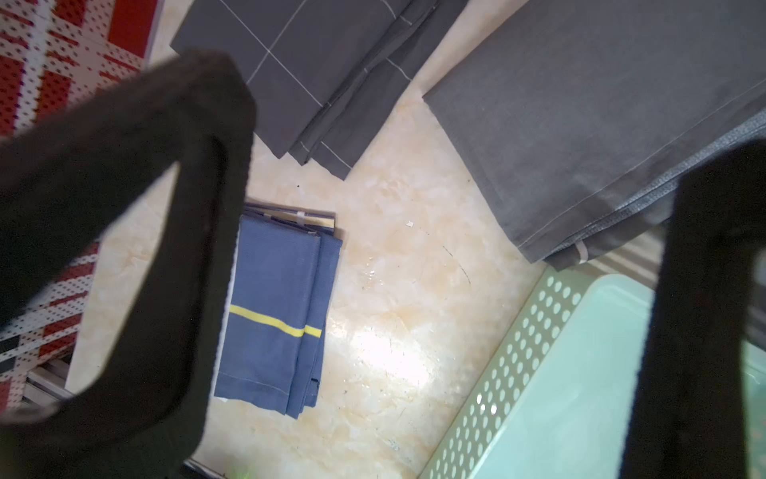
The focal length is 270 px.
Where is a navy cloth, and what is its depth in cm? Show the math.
Location: (273, 290)
Edges: (263, 408), (295, 208)
Size in pixels = sqrt((295 - 263)**2 + (408 - 208)**2) = 203 px
True size ~ 21.5 cm
Distance = focal length * true size / size in pixels = 270 * 21.5 / 203 = 28.6 cm
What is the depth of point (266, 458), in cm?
31.3
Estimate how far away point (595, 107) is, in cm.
19.9
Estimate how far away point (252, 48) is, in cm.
24.8
